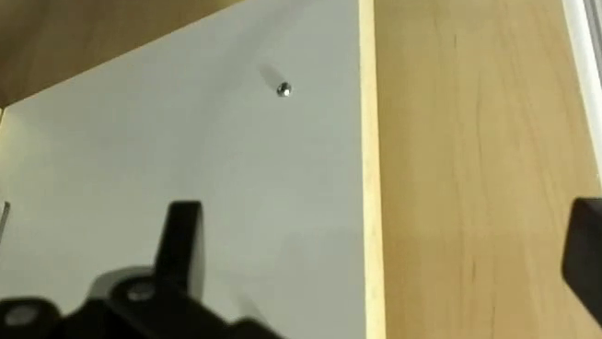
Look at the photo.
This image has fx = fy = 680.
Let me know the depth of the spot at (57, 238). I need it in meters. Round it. roughly 0.40 m
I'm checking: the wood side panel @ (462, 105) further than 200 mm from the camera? yes
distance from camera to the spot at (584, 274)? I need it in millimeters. roughly 157 mm
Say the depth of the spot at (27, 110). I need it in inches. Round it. roughly 19 in
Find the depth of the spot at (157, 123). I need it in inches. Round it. roughly 15 in
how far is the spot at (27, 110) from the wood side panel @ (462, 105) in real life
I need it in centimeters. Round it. roughly 32 cm
